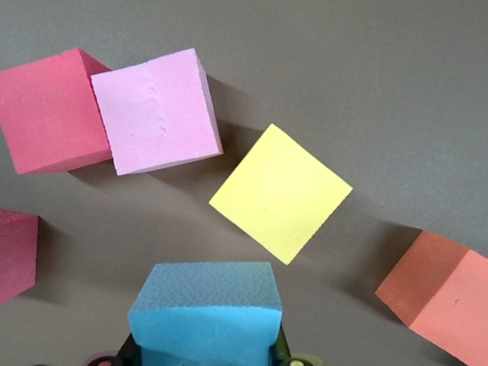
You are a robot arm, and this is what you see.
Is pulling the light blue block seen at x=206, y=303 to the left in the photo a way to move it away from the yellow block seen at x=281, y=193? Yes
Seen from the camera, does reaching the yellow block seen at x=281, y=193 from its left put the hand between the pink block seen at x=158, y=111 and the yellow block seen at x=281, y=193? Yes
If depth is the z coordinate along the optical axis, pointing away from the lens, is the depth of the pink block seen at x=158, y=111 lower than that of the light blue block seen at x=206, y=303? No
